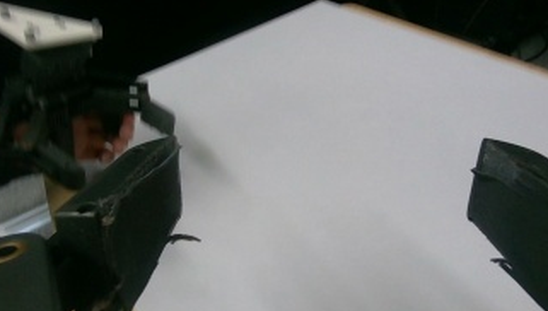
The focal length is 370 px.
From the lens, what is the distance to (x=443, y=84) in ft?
1.459

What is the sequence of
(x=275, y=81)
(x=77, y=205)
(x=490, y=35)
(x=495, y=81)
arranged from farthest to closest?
(x=490, y=35)
(x=275, y=81)
(x=495, y=81)
(x=77, y=205)

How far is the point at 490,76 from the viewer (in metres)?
0.441

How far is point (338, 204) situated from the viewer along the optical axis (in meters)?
0.340

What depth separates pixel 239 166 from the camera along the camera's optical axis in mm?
401

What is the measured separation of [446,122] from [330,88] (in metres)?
0.151

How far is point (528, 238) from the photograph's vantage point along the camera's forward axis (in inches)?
2.92

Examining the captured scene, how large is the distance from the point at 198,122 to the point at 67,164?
0.221 metres

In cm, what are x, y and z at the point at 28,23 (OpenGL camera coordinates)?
(-19.6, 10.6, -29.8)

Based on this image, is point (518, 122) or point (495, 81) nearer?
point (518, 122)

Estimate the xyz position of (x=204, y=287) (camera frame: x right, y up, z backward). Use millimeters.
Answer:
(-56, -106, -304)

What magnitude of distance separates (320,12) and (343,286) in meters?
0.522

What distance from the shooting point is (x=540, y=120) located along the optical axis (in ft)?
1.222

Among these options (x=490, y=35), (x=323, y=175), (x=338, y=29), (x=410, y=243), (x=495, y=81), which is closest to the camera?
(x=410, y=243)

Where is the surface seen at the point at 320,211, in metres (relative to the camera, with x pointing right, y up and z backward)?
(0.042, -0.050, -0.339)

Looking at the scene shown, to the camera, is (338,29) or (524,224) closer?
(524,224)

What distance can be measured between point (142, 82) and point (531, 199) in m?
0.346

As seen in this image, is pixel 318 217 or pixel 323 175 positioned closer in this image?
pixel 318 217

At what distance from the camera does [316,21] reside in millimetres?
639

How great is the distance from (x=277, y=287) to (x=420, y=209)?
140mm

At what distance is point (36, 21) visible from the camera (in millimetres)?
304

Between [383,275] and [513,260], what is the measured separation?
21.8cm

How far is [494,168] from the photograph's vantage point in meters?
0.083
